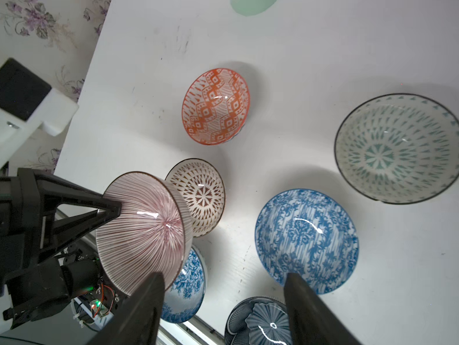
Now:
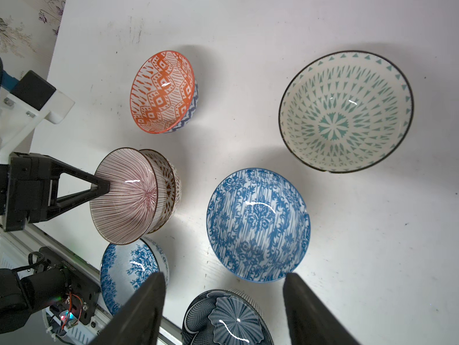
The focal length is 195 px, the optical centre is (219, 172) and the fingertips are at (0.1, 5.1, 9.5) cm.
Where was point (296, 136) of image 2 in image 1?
[344, 162]
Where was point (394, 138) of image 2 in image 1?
[445, 178]
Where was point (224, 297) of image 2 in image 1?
[261, 303]
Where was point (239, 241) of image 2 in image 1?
[280, 253]
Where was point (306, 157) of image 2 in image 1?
[357, 185]
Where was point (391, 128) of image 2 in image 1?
[441, 167]
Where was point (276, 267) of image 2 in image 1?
[320, 282]
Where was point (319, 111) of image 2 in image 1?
[366, 141]
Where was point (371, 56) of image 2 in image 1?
[428, 101]
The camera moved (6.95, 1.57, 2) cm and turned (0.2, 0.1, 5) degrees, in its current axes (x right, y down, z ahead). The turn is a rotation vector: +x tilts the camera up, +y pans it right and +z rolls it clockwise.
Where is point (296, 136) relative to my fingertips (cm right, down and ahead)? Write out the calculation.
In image 1: (344, 162)
Lens distortion: small
Corrected for the turn = (344, 162) rotated by (-0.2, -0.1, -5) degrees = (342, 152)
Shift in x = 342 - 296 = 46 px
Pixels from centre = 342 - 219 = 123 px
Depth = (focal length · move right - pixels from centre · move ahead) / shift = (195 · 6.95 - 123 · 2) / 46 = (1355.25 - 246) / 46 = 1109.25 / 46 = 24.1 cm
Right of the camera ≈ 9.6 cm
Down from the camera ≈ -4.1 cm
Offset = (right, down, depth) - fingertips = (9.6, -4.1, 24.1) - (0.1, 5.1, 9.5) = (9.5, -9.2, 14.6) cm
Is that point where the fingertips would close? no
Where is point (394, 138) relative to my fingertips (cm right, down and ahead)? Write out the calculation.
In image 1: (445, 178)
Lens distortion: small
Corrected for the turn = (445, 178) rotated by (-0.2, -0.1, -5) degrees = (444, 159)
Shift in x = 444 - 394 = 50 px
Pixels from centre = 444 - 219 = 225 px
Depth = (focal length · move right - pixels from centre · move ahead) / shift = (195 · 6.95 - 225 · 2) / 50 = (1355.25 - 450) / 50 = 905.25 / 50 = 18.1 cm
Right of the camera ≈ 16.2 cm
Down from the camera ≈ -2.9 cm
Offset = (right, down, depth) - fingertips = (16.2, -2.9, 18.1) - (0.1, 5.1, 9.5) = (16.1, -8.0, 8.6) cm
Is that point where the fingertips would close? no
